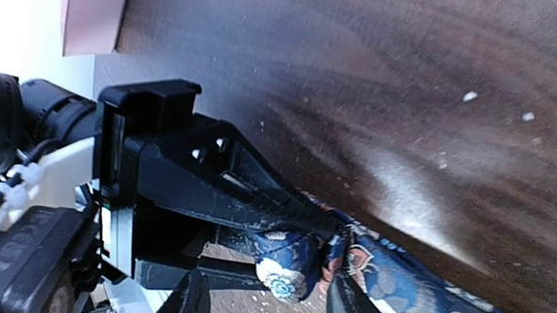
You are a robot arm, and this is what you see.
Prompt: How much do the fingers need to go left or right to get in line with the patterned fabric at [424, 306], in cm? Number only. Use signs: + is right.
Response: +5.5

